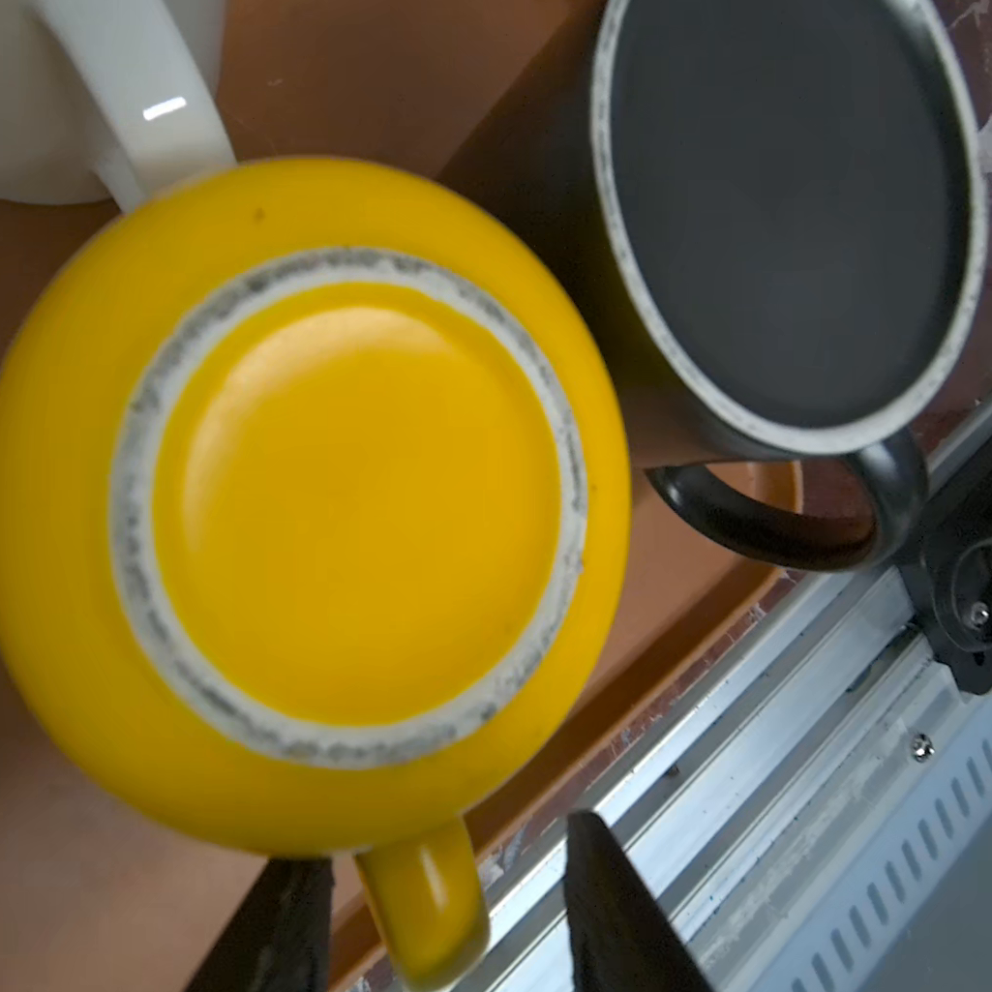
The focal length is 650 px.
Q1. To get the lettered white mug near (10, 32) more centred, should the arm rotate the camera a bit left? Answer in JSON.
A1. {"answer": "yes"}

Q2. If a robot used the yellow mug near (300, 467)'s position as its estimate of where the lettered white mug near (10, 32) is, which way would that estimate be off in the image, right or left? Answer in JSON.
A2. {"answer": "right"}

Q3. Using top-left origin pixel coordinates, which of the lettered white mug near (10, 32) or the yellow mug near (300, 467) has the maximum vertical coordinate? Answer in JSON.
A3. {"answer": "the yellow mug"}

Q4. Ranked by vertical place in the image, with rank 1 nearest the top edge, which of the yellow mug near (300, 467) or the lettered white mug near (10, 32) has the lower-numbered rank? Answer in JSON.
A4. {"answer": "the lettered white mug"}

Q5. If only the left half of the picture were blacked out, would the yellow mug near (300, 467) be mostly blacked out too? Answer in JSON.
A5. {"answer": "yes"}

